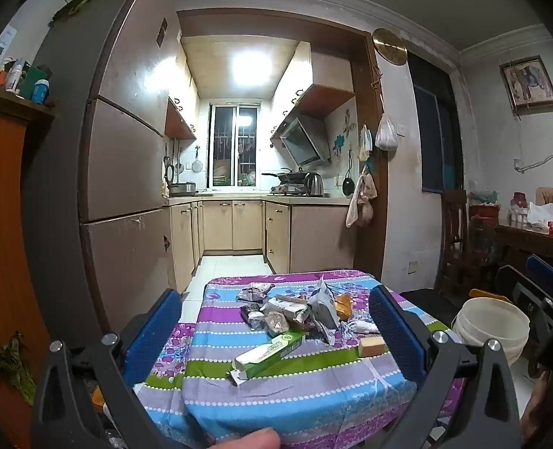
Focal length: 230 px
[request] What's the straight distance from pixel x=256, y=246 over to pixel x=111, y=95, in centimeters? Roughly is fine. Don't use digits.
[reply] Two hundred seventy-two centimetres.
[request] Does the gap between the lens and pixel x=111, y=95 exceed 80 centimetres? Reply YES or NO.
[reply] NO.
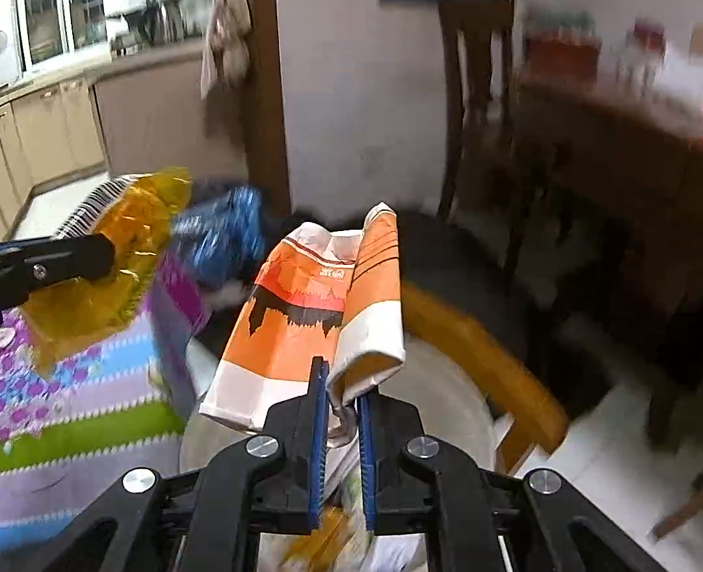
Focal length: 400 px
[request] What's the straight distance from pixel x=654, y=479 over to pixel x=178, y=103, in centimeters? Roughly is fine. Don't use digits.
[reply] One hundred eighty-two centimetres.
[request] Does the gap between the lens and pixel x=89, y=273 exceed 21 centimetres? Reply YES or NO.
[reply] NO.
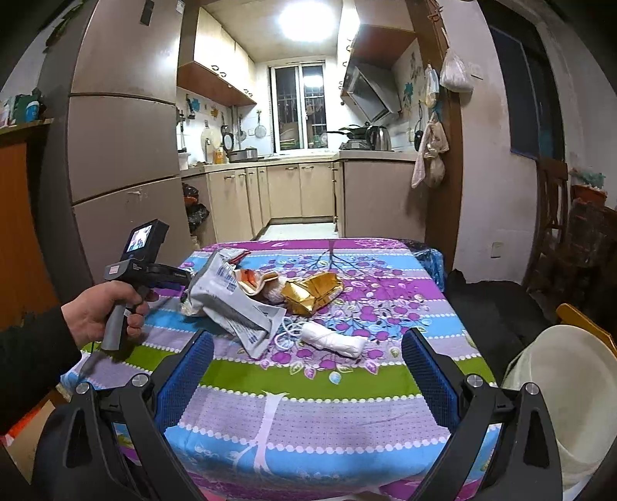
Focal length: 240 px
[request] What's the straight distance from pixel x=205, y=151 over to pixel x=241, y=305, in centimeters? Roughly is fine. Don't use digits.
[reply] Two hundred thirty-eight centimetres.
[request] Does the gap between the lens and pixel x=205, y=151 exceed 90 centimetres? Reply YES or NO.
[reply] YES.
